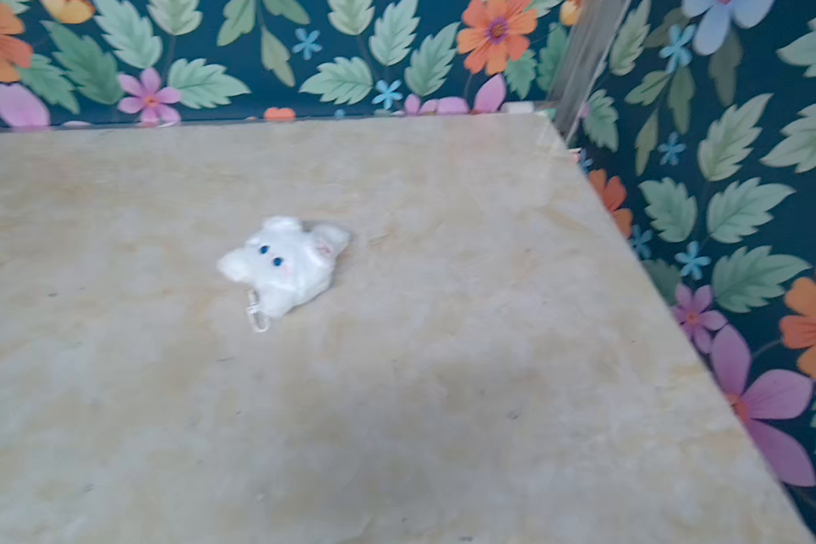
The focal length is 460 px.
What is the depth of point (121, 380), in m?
0.319
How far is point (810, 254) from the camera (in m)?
0.339
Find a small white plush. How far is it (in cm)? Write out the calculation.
Location: (285, 266)
Edge pixels: (262, 220), (313, 298)
Apparent size = sqrt((313 - 262)^2 + (298 - 220)^2) = 93 px
True size: about 7.1 cm
Depth = focal length * true size / apparent size = 460 * 7.1 / 93 = 35.1 cm
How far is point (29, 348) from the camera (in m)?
0.326
